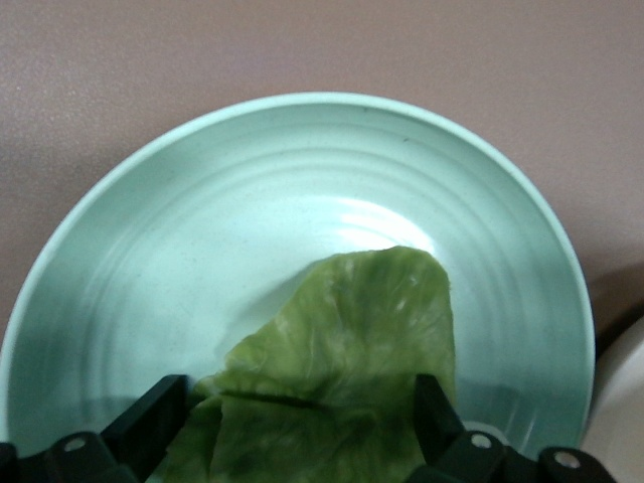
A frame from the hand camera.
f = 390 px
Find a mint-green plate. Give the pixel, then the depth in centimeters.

(200, 242), 13 centimetres

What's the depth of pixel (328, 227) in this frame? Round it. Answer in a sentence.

The photo places pixel (328, 227) at a depth of 14 centimetres.

